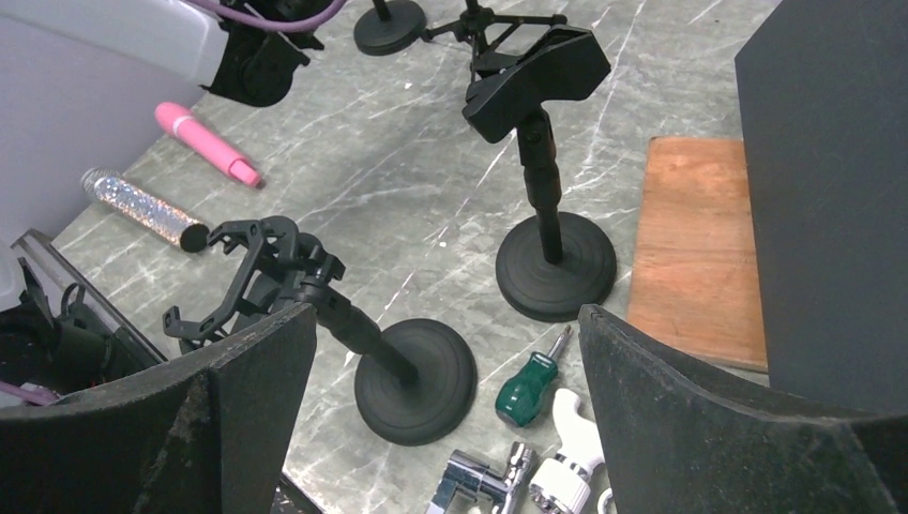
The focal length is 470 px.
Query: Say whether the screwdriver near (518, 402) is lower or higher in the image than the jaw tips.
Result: lower
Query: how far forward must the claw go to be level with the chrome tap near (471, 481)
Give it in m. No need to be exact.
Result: 0.01 m
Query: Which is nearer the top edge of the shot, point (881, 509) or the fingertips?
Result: the fingertips
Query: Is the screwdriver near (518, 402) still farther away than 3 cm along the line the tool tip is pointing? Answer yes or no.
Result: yes
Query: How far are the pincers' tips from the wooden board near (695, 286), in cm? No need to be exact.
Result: 31 cm
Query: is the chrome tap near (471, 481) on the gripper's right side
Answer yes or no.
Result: yes
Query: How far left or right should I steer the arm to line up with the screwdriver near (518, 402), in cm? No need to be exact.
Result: right: 5 cm
